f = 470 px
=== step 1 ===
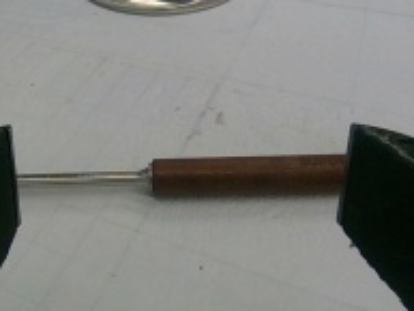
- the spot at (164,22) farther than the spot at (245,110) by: 70 millimeters.
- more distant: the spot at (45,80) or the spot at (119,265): The spot at (45,80).
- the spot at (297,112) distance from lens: 272 millimeters.
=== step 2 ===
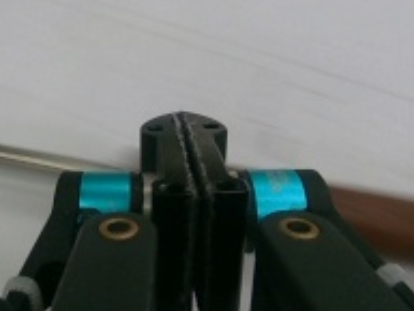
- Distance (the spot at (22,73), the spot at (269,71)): 89 millimeters.
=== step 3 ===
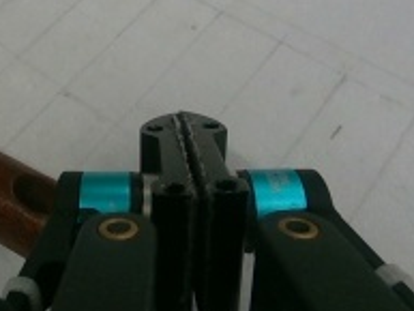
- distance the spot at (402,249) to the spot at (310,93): 43 millimeters.
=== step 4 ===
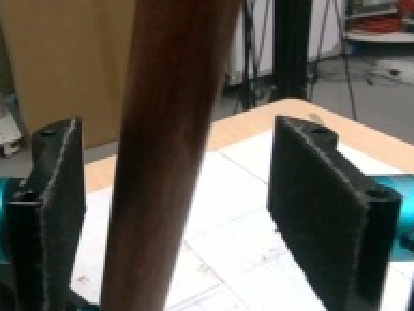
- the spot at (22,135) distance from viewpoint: 1972 millimeters.
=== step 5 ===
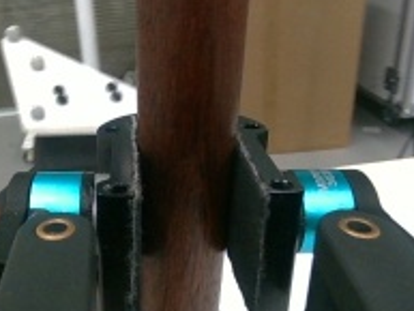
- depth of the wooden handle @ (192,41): 80 millimeters.
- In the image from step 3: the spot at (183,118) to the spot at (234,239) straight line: 30 millimeters.
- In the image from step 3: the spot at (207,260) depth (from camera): 76 millimeters.
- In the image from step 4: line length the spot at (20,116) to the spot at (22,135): 188 millimeters.
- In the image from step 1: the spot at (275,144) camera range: 251 millimeters.
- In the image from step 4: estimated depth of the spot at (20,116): 2115 millimeters.
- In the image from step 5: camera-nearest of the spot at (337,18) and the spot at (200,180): The spot at (200,180).
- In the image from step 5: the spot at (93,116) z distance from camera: 192 millimeters.
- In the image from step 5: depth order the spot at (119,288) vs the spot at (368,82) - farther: The spot at (368,82).
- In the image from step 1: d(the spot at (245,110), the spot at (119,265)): 120 millimeters.
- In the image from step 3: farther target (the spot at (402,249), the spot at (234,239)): The spot at (402,249).
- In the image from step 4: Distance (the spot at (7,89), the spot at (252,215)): 2260 millimeters.
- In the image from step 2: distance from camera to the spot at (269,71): 171 millimeters.
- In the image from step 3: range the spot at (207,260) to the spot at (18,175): 42 millimeters.
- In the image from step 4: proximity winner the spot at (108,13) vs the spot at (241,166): The spot at (241,166).
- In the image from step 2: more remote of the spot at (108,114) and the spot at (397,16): The spot at (397,16).
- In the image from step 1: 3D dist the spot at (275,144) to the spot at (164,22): 145 millimeters.
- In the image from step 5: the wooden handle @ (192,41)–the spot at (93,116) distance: 121 millimeters.
